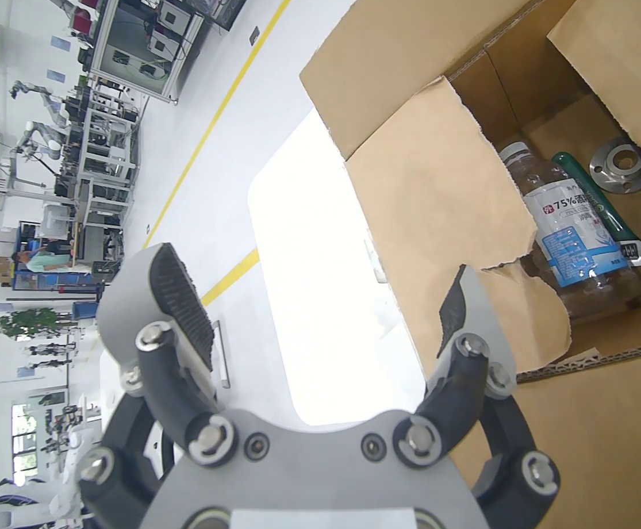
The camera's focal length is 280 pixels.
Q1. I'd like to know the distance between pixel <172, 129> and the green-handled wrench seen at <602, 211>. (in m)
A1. ~3.861 meters

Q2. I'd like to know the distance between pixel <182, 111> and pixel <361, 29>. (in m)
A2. ~3.440 meters

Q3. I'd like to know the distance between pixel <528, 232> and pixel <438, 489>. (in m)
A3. ~0.177 meters

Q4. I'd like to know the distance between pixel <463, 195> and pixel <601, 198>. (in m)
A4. ~0.177 meters

